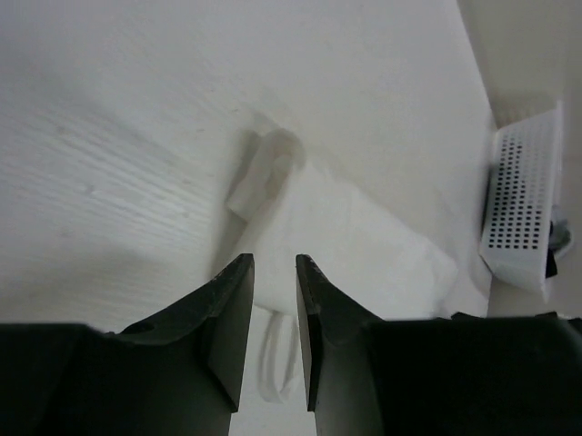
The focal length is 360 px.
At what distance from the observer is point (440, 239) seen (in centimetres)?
49.2

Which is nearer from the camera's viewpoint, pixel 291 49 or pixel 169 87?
pixel 169 87

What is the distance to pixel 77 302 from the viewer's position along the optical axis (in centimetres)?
14.9

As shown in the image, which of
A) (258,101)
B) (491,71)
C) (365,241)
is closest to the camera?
(258,101)

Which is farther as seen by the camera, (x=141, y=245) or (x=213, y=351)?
(x=141, y=245)

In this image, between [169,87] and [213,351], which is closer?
[213,351]

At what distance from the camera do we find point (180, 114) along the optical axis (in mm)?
181

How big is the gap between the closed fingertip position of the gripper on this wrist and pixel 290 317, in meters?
0.12

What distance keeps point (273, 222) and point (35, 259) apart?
111 millimetres

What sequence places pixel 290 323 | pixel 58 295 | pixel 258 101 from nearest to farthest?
1. pixel 58 295
2. pixel 258 101
3. pixel 290 323

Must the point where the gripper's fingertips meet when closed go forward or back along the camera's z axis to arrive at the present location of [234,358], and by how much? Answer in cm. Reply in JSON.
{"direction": "back", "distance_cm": 4.4}

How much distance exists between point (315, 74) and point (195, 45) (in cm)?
10.5

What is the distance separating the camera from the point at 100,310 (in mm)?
156

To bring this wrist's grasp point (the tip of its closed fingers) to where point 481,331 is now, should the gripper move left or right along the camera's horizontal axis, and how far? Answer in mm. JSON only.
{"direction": "right", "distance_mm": 23}

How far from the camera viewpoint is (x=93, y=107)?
149 millimetres

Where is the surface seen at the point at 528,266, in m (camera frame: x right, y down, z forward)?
(0.407, 0.072, 0.584)

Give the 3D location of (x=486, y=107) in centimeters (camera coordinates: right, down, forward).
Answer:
(37.7, -21.5, 65.2)

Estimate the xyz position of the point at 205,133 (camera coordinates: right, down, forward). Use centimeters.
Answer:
(-4.3, -4.9, 19.3)

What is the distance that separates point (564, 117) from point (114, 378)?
89.0 centimetres

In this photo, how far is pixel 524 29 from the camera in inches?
21.16

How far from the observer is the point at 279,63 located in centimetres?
23.2

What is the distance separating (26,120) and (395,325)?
0.505 ft

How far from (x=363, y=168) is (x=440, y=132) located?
0.21m

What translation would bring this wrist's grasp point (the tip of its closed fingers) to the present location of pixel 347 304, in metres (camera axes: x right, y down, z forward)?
(0.021, 0.004, -0.060)

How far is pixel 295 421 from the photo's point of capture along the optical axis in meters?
0.27

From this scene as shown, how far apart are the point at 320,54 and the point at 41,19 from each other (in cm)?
18.5

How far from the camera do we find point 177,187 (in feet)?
0.60
